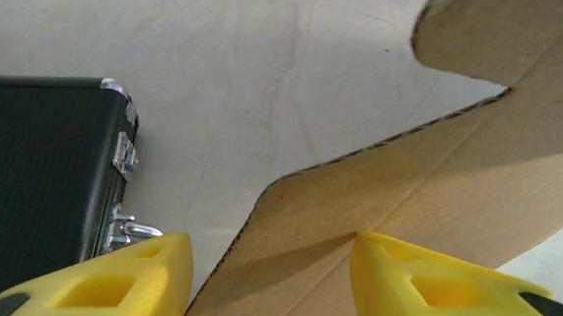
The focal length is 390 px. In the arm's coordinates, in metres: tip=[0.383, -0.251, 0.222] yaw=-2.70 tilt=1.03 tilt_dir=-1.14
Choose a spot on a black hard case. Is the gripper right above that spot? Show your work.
Black hard case: at (29, 158)
Going straight down, the gripper lands at: (272, 255)
Gap right in the picture: about -0.151 m
Gap up in the picture: about 0.086 m
Picture right, in the arm's axes = (cos(yaw), sin(yaw)) = (cos(-2.70), sin(-2.70)) = (-0.904, -0.427)
Picture up, in the arm's axes = (-sin(yaw), cos(yaw)) = (0.427, -0.904)
Move = gap right * picture right + gap up * picture up = -0.151 * (-0.904, -0.427) + 0.086 * (0.427, -0.904) = (0.173, -0.013) m
New position = tip + move = (0.383, -0.251) + (0.173, -0.013) = (0.556, -0.264) m
Distance to move = sqrt(0.173^2 + (-0.013)^2) = 0.173 m
Lined up (within 0.02 m)? 0.173 >= 0.02, so no
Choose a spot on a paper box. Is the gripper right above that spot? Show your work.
Paper box: at (433, 187)
Going straight down, the gripper lands at: (272, 255)
Gap right in the picture: about 0.036 m
Gap up in the picture: about 0.012 m
Picture right, in the arm's axes = (cos(yaw), sin(yaw)) = (cos(-2.70), sin(-2.70)) = (-0.904, -0.427)
Picture up, in the arm's axes = (-sin(yaw), cos(yaw)) = (0.427, -0.904)
Move = gap right * picture right + gap up * picture up = 0.036 * (-0.904, -0.427) + 0.012 * (0.427, -0.904) = (-0.027, -0.026) m
New position = tip + move = (0.383, -0.251) + (-0.027, -0.026) = (0.356, -0.277) m
Distance to move = sqrt((-0.027)^2 + (-0.026)^2) = 0.037 m
Lined up (within 0.02 m)? 0.037 >= 0.02, so no
